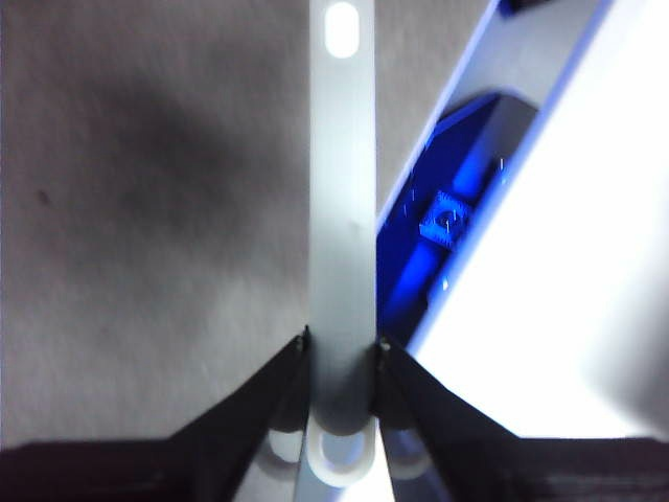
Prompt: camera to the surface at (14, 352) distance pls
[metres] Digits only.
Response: 0.238

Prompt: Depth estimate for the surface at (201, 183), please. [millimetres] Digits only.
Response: 235

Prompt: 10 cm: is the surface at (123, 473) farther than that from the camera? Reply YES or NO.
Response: NO.

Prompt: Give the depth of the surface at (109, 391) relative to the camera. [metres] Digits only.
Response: 0.240

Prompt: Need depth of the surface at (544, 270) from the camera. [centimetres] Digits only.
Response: 24.4

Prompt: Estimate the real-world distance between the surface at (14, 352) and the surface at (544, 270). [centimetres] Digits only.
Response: 27.1

